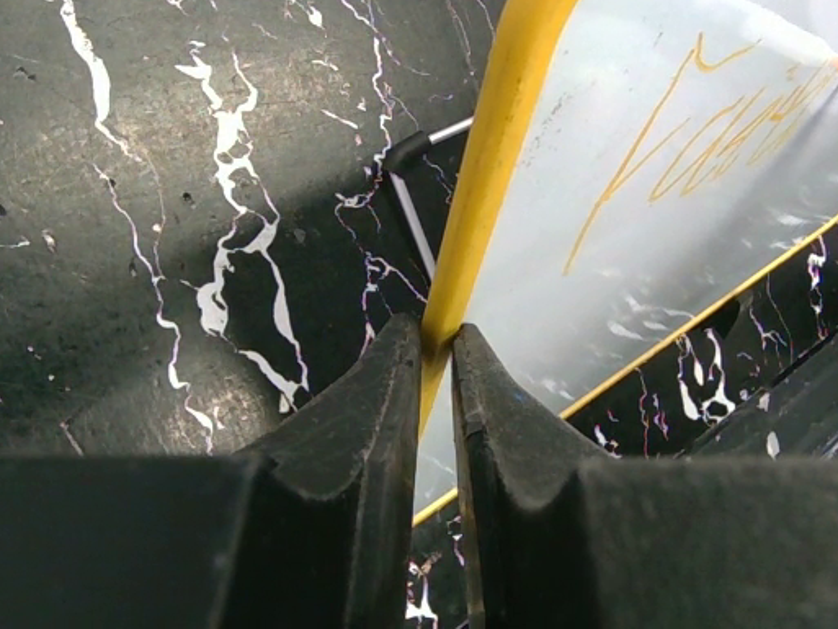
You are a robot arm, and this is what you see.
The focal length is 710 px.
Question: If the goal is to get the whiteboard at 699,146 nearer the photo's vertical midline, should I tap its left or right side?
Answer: Right

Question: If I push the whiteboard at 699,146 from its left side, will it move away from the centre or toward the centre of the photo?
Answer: Away from the centre

